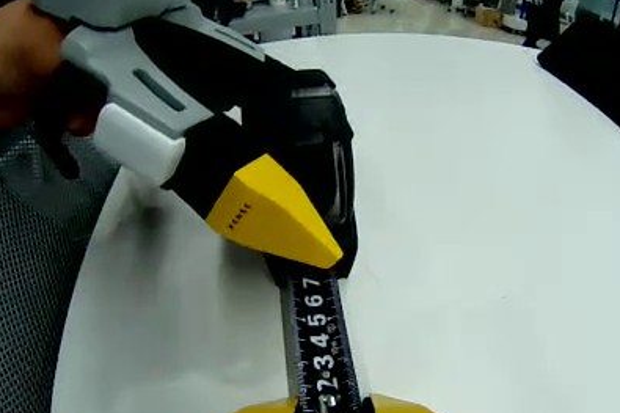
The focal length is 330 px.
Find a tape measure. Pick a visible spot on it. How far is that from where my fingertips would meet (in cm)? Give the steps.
Where the fingertips would meet: pixel (333, 396), depth ≈ 12.5 cm
Tape measure: pixel (322, 374), depth ≈ 12.1 cm
Forward = object depth - fingertip depth = 12.1 - 12.5 = -0.4 cm
Right of the fingertips ≈ -0.4 cm
Down from the fingertips ≈ -1.2 cm
Total distance = √(forward² + right² + down²) = √((-0.4)² + (-0.4)² + (-1.2)²) = 1.3 cm
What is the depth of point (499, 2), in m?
3.343
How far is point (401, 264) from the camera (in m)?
0.170
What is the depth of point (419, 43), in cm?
42.4
